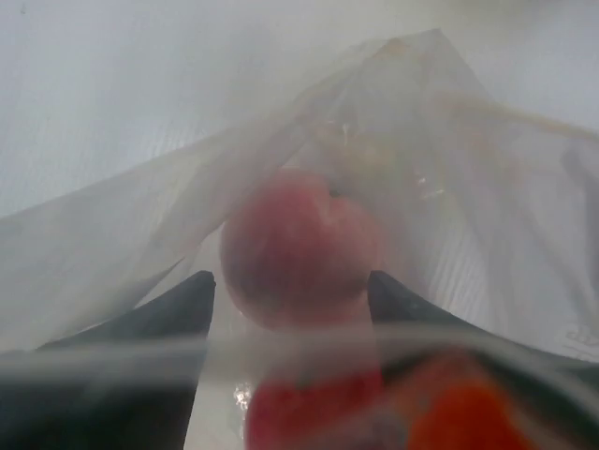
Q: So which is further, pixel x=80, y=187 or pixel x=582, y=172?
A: pixel x=80, y=187
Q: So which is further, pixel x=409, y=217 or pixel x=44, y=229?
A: pixel x=44, y=229
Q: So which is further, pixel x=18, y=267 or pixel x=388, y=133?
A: pixel x=18, y=267
